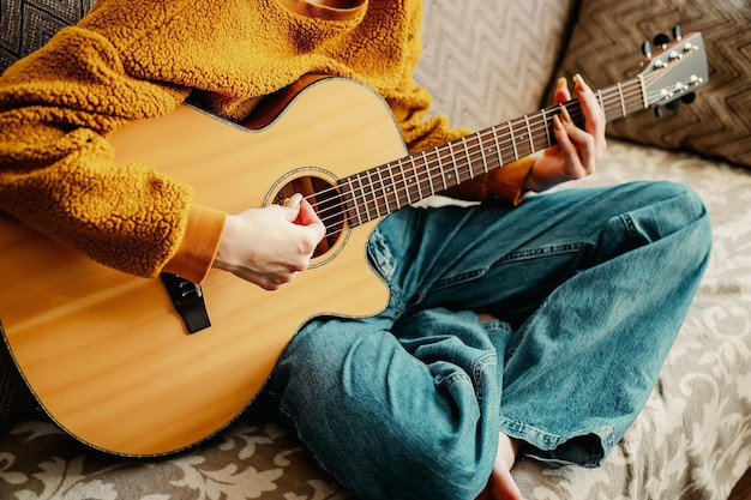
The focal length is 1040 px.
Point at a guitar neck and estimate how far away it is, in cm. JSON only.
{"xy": [470, 156], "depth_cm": 137.1}
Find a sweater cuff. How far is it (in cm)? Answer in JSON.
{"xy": [198, 244], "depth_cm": 116.4}
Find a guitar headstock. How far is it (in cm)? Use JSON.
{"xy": [673, 70], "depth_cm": 149.6}
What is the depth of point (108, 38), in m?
1.153
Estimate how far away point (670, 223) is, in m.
1.392
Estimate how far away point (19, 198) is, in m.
1.113
